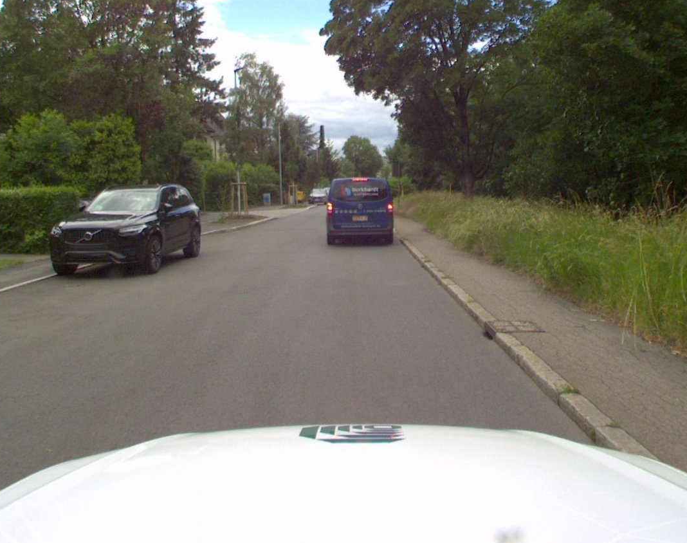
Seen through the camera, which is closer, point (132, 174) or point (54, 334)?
point (54, 334)

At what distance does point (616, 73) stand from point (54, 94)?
972 inches

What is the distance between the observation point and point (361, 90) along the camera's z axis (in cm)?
3987

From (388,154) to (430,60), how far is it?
146 ft

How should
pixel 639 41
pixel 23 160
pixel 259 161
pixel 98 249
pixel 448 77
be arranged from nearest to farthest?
pixel 98 249 → pixel 639 41 → pixel 23 160 → pixel 448 77 → pixel 259 161

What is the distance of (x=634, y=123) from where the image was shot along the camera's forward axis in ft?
53.5

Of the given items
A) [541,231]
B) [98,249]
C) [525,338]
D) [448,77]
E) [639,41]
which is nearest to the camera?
[525,338]

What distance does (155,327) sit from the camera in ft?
23.8

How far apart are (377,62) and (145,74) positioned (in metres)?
14.4

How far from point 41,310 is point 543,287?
6903mm

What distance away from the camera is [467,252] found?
45.6 ft

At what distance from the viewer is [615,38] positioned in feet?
49.2

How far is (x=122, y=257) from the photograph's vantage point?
11512 mm

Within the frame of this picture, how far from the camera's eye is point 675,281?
5948 mm

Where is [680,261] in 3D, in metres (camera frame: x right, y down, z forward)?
(3.18, -0.11, 5.92)

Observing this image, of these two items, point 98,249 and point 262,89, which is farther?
point 262,89

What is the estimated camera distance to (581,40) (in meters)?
15.5

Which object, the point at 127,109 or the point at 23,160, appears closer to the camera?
the point at 23,160

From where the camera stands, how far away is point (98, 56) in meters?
24.3

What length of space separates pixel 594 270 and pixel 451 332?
2234mm

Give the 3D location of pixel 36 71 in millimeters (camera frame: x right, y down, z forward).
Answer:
(-14177, -9131, 27891)

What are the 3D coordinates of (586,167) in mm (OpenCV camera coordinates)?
(12282, -5248, 31192)

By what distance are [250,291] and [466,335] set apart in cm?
410
